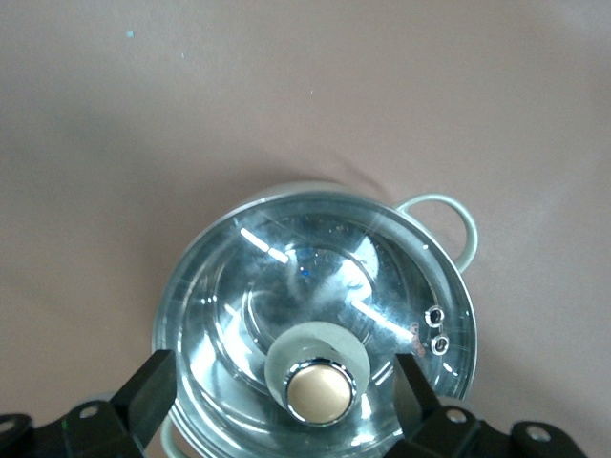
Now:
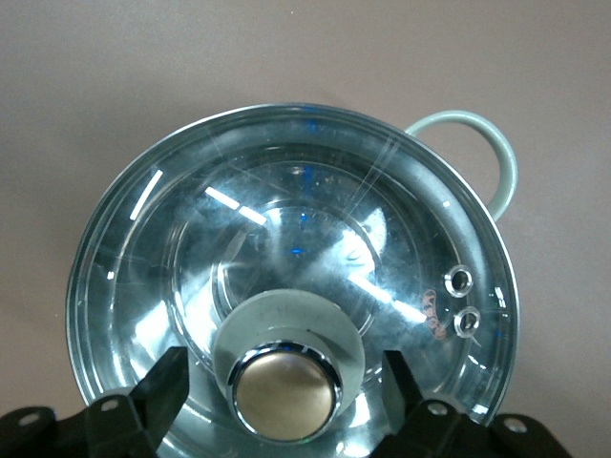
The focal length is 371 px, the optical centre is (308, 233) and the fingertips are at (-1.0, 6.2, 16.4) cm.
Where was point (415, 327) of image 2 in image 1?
[404, 347]
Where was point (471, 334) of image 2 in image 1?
[443, 352]
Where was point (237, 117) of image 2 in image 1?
[283, 199]
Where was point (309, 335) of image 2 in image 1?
[333, 352]
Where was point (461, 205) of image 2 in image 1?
[438, 262]
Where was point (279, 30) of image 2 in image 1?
[301, 105]
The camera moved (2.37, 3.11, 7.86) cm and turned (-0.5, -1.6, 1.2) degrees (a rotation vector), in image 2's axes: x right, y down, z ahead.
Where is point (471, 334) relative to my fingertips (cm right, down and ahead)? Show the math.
Match in image 1: (443, 352)
Lens distortion: small
With the camera's turn undone = (443, 352) rotated by (0.5, 1.6, -1.2) degrees = (457, 347)
Disparity in x = 457 − 471 = -14 px
Pixels from centre = 457 − 308 = 149 px
Depth = (focal length × move right − pixels from centre × move ahead) ÷ disparity = (371 × 2.37 − 149 × 7.86) ÷ (-14) = (879.27 − 1171.14) ÷ (-14) = -291.87 ÷ (-14) = 20.8 cm
Right of the camera = (x − centre x) × depth ÷ focal length = (471 − 308) × 20.8 ÷ 371 = 9.1 cm
Down from the camera = (y − centre y) × depth ÷ focal length = (334 − 233) × 20.8 ÷ 371 = 5.7 cm
Offset = (right, down, depth) − fingertips = (9.1, 5.7, 20.8) − (-1.0, 6.2, 16.4) = (10.1, -0.5, 4.4) cm
If I closed now, would that point be between the fingertips? no
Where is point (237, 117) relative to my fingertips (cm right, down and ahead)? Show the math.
Match in image 1: (283, 199)
Lens distortion: small
With the camera's turn undone = (283, 199) rotated by (0.5, 1.6, -1.2) degrees = (293, 196)
Disparity in y = 196 − 117 = 79 px
Pixels from centre = 196 − 233 = -37 px
Depth = (focal length × move down − pixels from centre × move ahead) ÷ disparity = (371 × 3.11 − (-37) × 7.86) ÷ 79 = (1153.81 − (-290.82)) ÷ 79 = 1444.63 ÷ 79 = 18.3 cm
Right of the camera = (x − centre x) × depth ÷ focal length = (237 − 308) × 18.3 ÷ 371 = -3.5 cm
Down from the camera = (y − centre y) × depth ÷ focal length = (117 − 233) × 18.3 ÷ 371 = -5.7 cm
Offset = (right, down, depth) − fingertips = (-3.5, -5.7, 18.3) − (-1.0, 6.2, 16.4) = (-2.5, -11.9, 1.9) cm
If I closed now, would that point be between the fingertips? no
